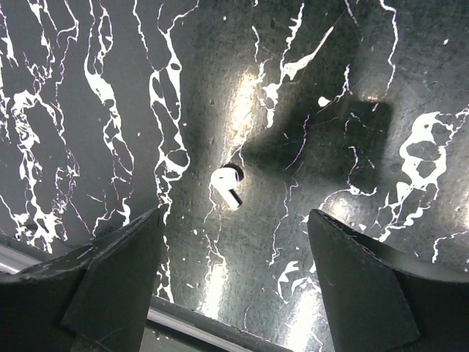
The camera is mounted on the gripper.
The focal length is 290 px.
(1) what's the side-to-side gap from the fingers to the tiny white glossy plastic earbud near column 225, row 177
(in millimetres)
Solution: 6 left
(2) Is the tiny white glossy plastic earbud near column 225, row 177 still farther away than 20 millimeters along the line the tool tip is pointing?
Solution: yes
